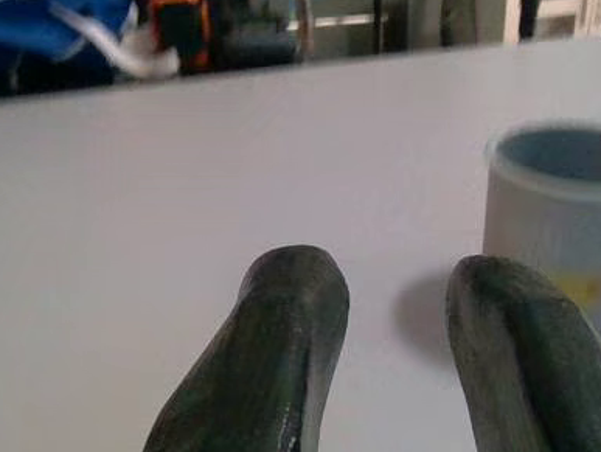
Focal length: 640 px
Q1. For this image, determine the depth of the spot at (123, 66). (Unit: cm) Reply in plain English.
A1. The camera is separated from the spot at (123, 66) by 75.5 cm.

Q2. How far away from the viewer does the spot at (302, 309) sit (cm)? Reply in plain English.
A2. Along the camera's viewing axis, the spot at (302, 309) is 8.0 cm out.

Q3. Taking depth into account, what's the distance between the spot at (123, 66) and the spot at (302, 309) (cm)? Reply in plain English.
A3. A string stretched from the spot at (123, 66) to the spot at (302, 309) would measure 73.4 cm.

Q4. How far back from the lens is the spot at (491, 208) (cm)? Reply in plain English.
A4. The spot at (491, 208) has a depth from the camera of 28.4 cm.

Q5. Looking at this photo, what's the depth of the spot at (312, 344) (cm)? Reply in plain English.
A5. The depth of the spot at (312, 344) is 7.5 cm.

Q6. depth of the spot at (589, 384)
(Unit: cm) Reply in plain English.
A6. Measured from the camera, the spot at (589, 384) is 6.3 cm away.

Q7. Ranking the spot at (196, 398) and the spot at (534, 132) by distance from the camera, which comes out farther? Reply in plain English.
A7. Of the two, the spot at (196, 398) and the spot at (534, 132), the farther is the spot at (534, 132).

